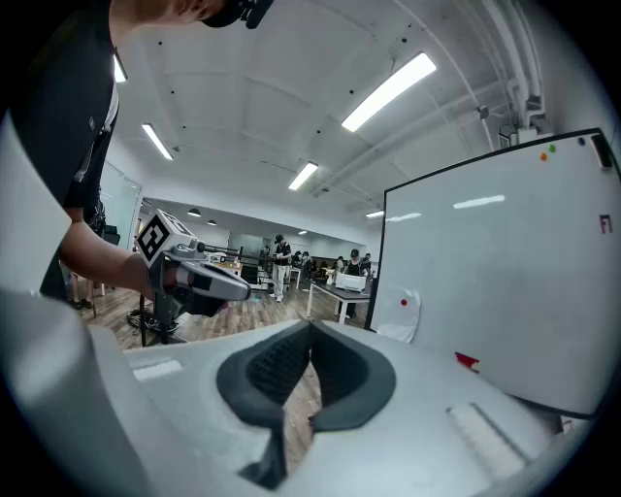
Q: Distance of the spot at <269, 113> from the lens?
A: 2.34 meters
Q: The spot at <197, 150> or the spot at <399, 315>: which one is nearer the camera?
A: the spot at <399, 315>
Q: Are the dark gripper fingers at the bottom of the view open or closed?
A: Closed or nearly closed, with the tips together
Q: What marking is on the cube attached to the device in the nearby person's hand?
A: It has a black and white square marker pattern, like a printed code.
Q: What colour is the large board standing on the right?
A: White
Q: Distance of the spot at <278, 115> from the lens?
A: 2.39 meters
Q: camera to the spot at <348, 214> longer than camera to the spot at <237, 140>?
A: yes
